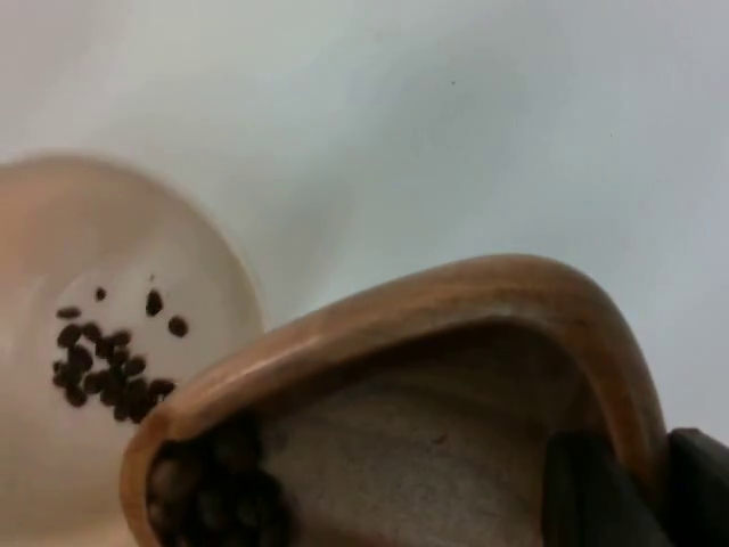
Along the camera's viewing axis, the point at column 691, row 80 is 38 cm out.
A straight line from the point at column 691, row 80 to the point at column 203, row 286 would be 28 cm long.
The depth of the point at column 279, row 234 is 37 cm.
Relative to the camera, the point at column 422, row 238 sits at a depth of 37 cm.
The camera is separated from the point at column 203, row 286 by 36 cm.
The distance between the camera and the point at column 212, row 312 comes out to 36 cm.
In camera coordinates, the point at column 655, row 222 has a depth of 37 cm.
The camera is separated from the point at column 653, row 463 by 11 cm.
